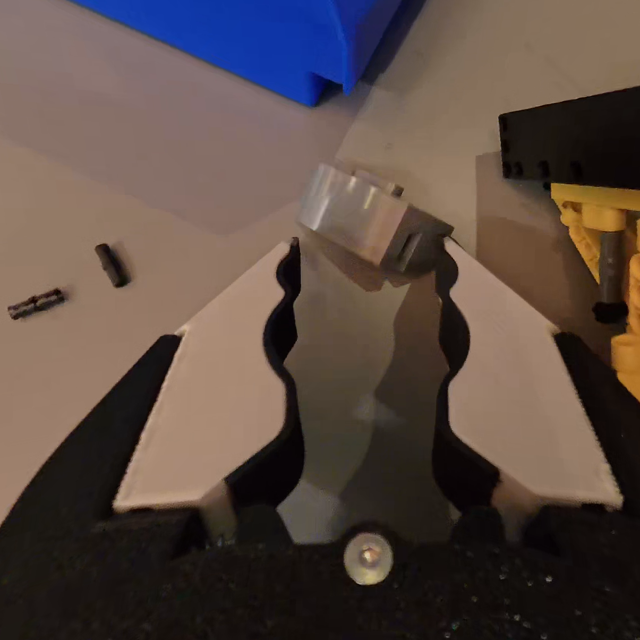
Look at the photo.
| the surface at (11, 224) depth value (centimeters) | 16.9 |
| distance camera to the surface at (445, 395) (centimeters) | 7.8 |
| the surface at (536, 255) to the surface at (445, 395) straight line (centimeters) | 10.7 |
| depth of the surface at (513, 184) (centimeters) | 16.1 |
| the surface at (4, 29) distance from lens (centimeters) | 18.4 |
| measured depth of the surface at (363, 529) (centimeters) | 14.3 |
